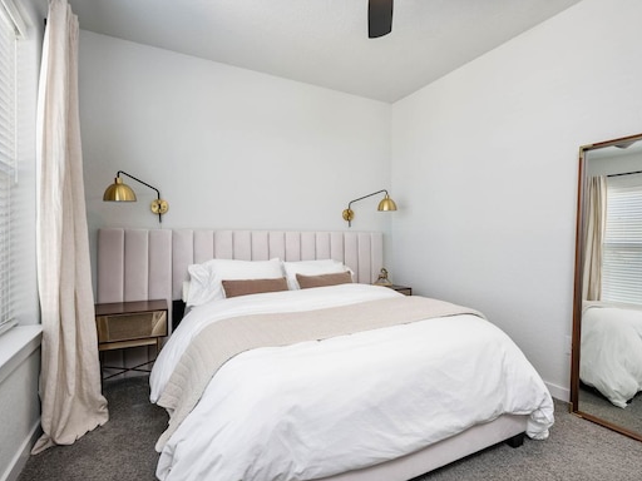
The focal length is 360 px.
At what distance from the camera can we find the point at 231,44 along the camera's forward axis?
3.12 metres

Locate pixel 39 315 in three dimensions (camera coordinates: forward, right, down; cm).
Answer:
(225, -161, 43)

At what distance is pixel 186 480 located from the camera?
1.35 metres

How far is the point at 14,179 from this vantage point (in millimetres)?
2137

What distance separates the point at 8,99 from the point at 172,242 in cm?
142

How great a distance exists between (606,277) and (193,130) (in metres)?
3.46

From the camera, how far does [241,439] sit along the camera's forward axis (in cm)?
133

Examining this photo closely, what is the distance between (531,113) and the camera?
2.72m

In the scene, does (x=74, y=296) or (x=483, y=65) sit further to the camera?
(x=483, y=65)

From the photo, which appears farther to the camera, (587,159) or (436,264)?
(436,264)

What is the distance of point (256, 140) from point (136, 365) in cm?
226

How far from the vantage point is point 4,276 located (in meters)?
2.03

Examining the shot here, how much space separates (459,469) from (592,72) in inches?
104

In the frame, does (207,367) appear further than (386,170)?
No

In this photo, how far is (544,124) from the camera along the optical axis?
2618mm

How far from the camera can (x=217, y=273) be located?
305 centimetres

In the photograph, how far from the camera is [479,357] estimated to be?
181cm

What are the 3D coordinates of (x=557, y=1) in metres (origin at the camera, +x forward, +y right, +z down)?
(2.36, 1.65, -1.66)

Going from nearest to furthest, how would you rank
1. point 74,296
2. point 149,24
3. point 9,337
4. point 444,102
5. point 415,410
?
point 415,410 → point 9,337 → point 74,296 → point 149,24 → point 444,102

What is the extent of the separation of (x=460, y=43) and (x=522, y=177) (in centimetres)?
124

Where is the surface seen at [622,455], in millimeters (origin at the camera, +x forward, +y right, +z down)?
(1851, 1659, 1182)

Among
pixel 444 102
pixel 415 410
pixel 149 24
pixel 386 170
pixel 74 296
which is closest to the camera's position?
pixel 415 410

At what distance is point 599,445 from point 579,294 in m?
0.92
